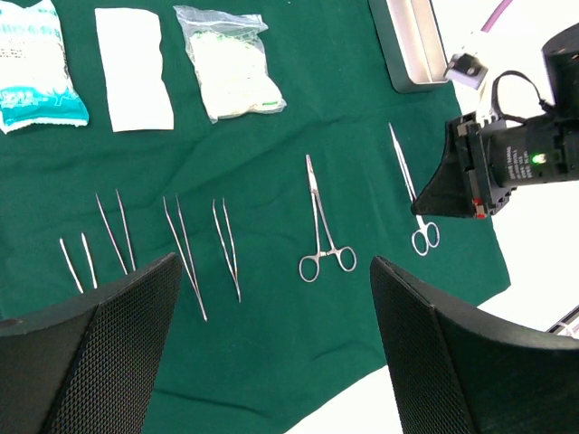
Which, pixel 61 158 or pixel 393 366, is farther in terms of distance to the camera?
pixel 61 158

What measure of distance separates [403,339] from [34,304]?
277 mm

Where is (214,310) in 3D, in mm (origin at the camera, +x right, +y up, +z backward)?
(-68, -85, -329)

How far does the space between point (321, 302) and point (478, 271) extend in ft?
0.898

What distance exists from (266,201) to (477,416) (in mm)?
313

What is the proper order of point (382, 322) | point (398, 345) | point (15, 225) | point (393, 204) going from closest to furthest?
point (398, 345) → point (382, 322) → point (15, 225) → point (393, 204)

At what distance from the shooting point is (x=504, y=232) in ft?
1.839

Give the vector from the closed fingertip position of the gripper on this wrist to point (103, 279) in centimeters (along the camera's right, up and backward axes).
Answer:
(-14.5, -3.2, -13.8)

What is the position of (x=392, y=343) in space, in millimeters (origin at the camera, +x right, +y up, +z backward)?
(35, -42, -119)

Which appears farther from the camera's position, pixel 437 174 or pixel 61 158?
pixel 437 174

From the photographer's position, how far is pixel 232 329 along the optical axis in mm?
335

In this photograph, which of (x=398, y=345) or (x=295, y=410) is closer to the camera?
(x=398, y=345)

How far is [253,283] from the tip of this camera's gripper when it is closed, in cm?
20.9

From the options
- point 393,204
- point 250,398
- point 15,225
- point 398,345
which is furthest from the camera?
point 393,204

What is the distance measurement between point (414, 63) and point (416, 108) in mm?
68

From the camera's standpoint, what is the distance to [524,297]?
1.860ft

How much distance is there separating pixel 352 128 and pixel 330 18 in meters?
0.143

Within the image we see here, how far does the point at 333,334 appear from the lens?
15.25 inches

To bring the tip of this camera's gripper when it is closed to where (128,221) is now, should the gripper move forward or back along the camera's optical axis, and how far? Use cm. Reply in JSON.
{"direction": "forward", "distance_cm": 15.4}

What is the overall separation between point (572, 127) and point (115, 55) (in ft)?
1.265

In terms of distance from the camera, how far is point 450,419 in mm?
76

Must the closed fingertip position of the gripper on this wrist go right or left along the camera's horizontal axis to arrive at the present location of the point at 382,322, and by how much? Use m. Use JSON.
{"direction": "right", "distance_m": 0.041}

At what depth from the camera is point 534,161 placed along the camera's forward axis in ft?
0.975

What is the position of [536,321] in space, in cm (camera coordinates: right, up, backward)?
(40.7, -16.8, -57.5)

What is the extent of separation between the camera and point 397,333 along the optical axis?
0.371 feet

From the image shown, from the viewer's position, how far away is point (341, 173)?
0.419 metres

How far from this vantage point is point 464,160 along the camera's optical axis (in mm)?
338
